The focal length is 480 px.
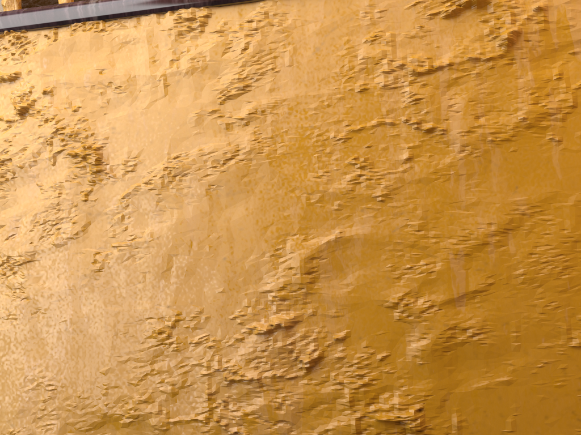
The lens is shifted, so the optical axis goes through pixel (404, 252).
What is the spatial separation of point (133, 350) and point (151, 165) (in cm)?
39

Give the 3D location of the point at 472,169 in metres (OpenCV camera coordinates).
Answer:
(0.13, -0.16, 0.96)

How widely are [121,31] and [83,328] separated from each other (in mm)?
639

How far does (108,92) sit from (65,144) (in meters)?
0.14

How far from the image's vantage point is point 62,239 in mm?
1032

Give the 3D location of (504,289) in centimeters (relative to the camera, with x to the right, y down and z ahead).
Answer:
(19, 7, 95)

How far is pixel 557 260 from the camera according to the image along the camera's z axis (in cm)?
94

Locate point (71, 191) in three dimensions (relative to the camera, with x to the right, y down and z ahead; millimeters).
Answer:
(-720, -131, 1034)

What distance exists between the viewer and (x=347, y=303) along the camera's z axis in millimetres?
977

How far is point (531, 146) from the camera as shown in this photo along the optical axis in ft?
3.13

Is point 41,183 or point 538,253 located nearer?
point 538,253

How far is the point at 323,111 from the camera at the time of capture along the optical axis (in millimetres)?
992

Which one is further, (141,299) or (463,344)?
(141,299)

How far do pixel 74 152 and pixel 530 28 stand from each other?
977 millimetres

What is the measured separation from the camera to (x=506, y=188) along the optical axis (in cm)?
96

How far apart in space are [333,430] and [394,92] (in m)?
0.69

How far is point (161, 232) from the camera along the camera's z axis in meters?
1.01

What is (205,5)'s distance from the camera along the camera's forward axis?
101 cm

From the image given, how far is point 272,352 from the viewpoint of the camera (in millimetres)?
982

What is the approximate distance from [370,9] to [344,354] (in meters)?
0.70

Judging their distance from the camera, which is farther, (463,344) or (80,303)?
(80,303)
